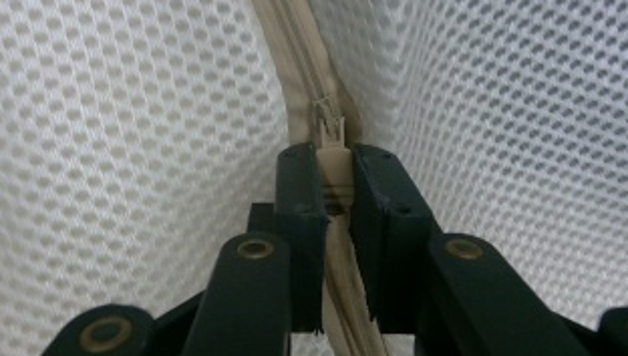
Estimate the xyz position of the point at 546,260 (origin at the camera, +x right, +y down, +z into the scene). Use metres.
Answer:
(0.071, 0.025, 0.138)

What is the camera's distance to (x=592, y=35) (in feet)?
0.363

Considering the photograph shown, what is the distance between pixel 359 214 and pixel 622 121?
3.66 inches

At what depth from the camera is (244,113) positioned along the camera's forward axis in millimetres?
98

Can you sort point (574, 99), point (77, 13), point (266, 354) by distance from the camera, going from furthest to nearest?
point (574, 99) > point (77, 13) > point (266, 354)

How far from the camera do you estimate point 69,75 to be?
0.088 metres

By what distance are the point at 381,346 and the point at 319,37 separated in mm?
73

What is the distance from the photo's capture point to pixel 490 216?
0.409 feet

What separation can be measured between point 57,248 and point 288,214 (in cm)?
7.4

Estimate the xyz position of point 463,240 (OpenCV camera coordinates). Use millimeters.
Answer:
(24, 10, 72)

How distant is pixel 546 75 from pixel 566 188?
3.7 centimetres

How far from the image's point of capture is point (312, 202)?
0.245 ft

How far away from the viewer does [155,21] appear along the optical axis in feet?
0.298

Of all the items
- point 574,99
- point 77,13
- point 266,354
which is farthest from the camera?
point 574,99

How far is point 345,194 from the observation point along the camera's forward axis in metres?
0.096

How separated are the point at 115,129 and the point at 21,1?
0.103 ft

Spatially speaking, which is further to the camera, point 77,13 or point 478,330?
point 77,13

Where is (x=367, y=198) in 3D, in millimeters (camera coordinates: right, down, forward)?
(10, 4, 82)

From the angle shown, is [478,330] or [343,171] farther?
[343,171]

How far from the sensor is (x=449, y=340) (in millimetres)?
65

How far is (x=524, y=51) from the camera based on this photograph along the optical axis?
0.356 feet

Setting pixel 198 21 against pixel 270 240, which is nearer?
pixel 270 240
